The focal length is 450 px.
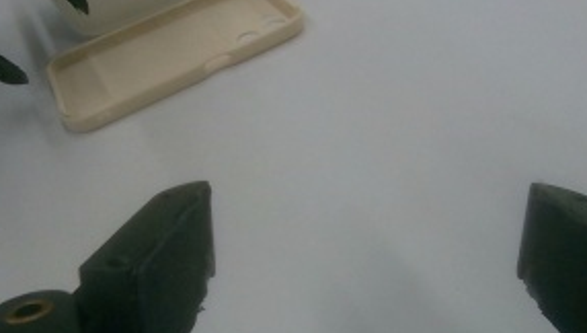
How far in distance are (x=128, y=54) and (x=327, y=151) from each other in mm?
173

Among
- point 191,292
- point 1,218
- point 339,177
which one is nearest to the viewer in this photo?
point 191,292

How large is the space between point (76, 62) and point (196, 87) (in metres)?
0.100

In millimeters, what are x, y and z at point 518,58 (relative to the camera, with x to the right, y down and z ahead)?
(134, -64, 257)

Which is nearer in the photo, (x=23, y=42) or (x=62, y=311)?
(x=62, y=311)

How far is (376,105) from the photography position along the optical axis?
0.826 ft

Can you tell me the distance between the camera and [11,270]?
22.2 cm

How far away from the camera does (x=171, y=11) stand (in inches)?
13.30

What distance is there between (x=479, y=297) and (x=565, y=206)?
0.347 ft

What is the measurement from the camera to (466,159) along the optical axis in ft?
0.714

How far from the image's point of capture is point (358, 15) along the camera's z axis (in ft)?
1.019

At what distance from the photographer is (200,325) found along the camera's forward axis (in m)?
0.188

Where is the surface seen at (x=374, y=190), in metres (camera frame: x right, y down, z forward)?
(0.040, 0.012, 0.215)

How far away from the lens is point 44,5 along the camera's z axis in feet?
1.270

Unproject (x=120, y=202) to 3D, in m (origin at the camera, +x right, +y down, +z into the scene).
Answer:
(-0.089, 0.019, 0.238)

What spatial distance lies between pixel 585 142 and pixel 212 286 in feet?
0.630

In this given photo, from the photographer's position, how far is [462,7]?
0.297m

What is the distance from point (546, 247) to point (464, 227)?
0.112 m

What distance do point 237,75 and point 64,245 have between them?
139 mm

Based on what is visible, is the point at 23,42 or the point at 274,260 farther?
the point at 23,42

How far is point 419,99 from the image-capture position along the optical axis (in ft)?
0.818

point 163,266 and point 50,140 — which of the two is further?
point 50,140

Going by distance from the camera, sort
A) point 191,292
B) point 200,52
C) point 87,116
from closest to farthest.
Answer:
1. point 191,292
2. point 87,116
3. point 200,52
